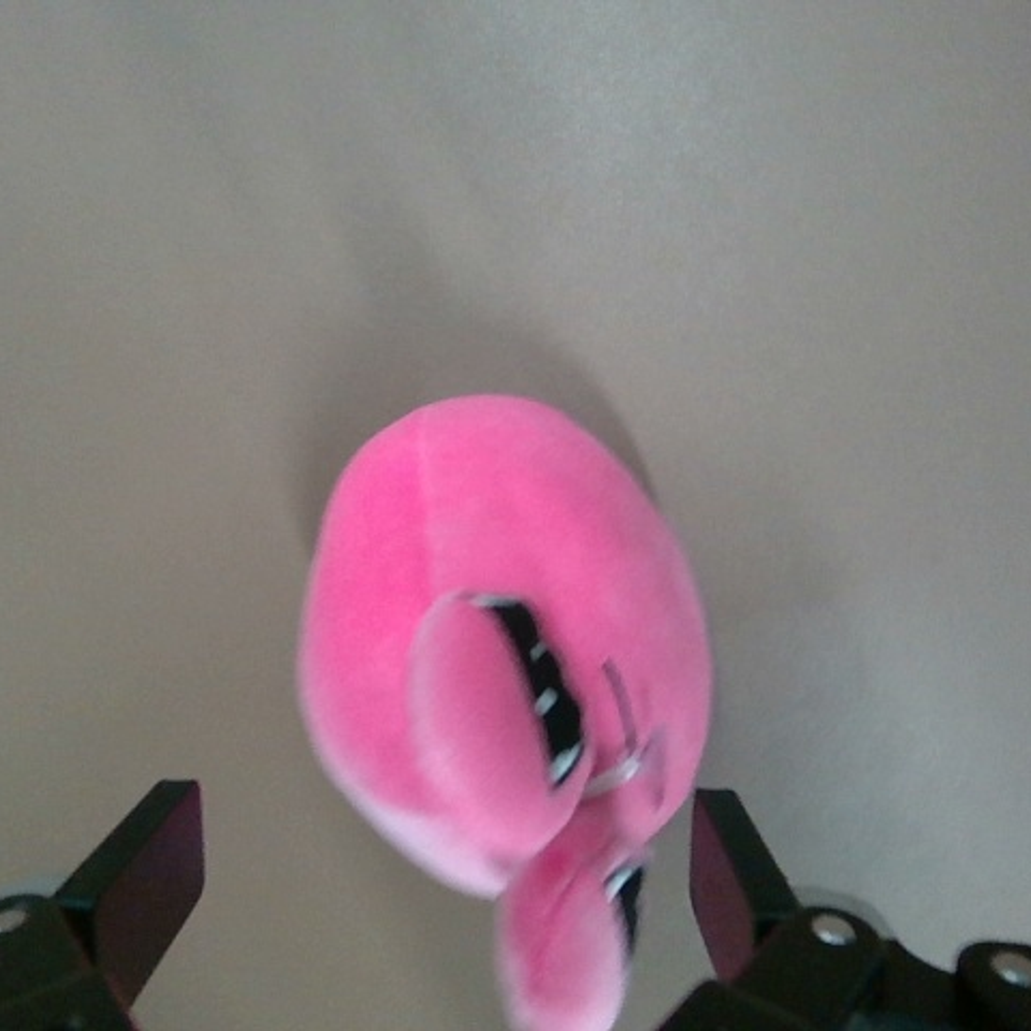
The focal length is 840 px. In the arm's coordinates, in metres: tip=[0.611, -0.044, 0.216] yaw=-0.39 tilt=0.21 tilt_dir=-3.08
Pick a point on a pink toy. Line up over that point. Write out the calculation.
Pink toy: pixel (505, 675)
Going straight down, the gripper lands at: (470, 791)
Gap right in the image: about 0.005 m
Gap up in the image: about 0.022 m
Image right, in the arm's axes = (cos(yaw), sin(yaw)) = (cos(-0.39), sin(-0.39)) = (0.925, -0.380)
Image up, in the arm's axes = (-sin(yaw), cos(yaw)) = (0.380, 0.925)
Move = gap right * image right + gap up * image up = 0.005 * (0.925, -0.380) + 0.022 * (0.380, 0.925) = (0.013, 0.018) m
Goal = tip + move = (0.611, -0.044) + (0.013, 0.018) = (0.624, -0.026) m
Distance to move = sqrt(0.013^2 + 0.018^2) = 0.022 m
Lined up already (within 0.02 m)? 0.022 >= 0.02, so no
